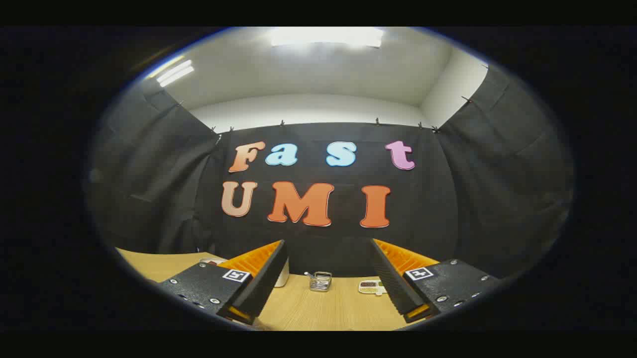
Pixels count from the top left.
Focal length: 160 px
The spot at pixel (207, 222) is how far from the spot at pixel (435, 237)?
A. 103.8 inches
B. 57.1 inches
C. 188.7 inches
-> B
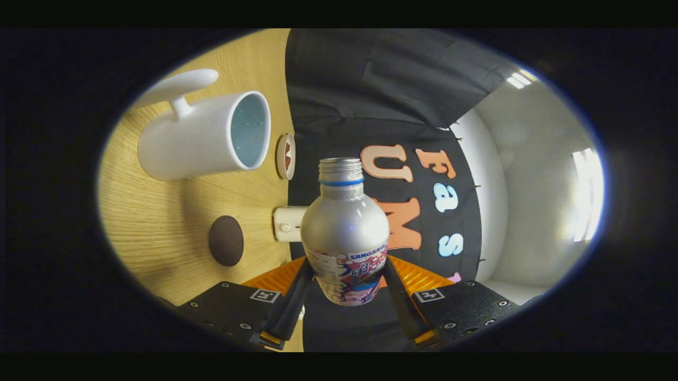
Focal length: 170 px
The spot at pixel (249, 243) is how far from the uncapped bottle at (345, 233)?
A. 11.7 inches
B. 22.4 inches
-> A
